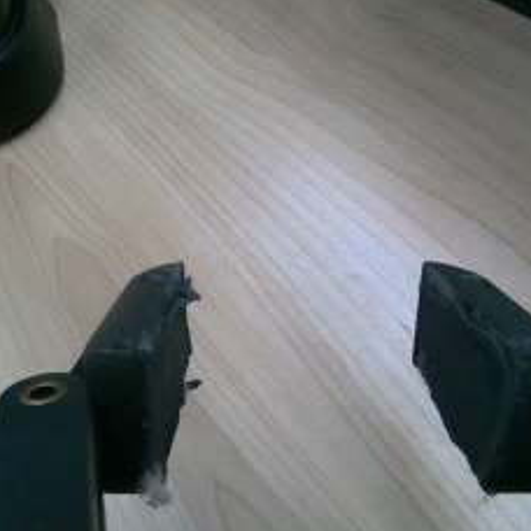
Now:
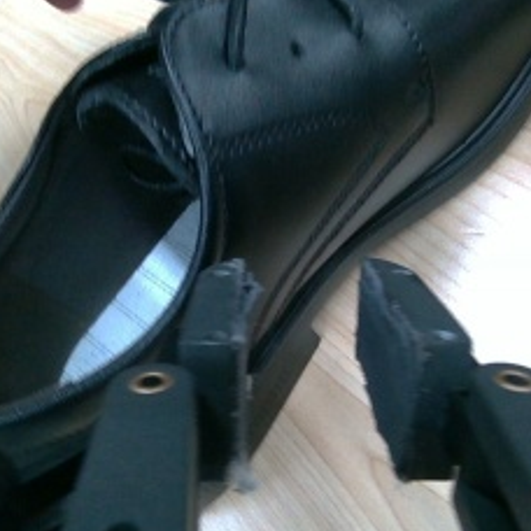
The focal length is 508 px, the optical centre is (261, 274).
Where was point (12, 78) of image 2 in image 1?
out of view
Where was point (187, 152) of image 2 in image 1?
moved
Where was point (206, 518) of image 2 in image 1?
hidden
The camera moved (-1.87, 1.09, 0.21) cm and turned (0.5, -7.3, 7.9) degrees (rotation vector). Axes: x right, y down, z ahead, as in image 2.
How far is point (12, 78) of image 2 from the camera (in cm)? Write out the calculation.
In image 1: out of view, so can't triangulate
Estimated depth ≈ 34.8 cm
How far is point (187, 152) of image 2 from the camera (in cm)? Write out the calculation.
In image 1: it moved, so can't triangulate
Estimated depth ≈ 10.6 cm
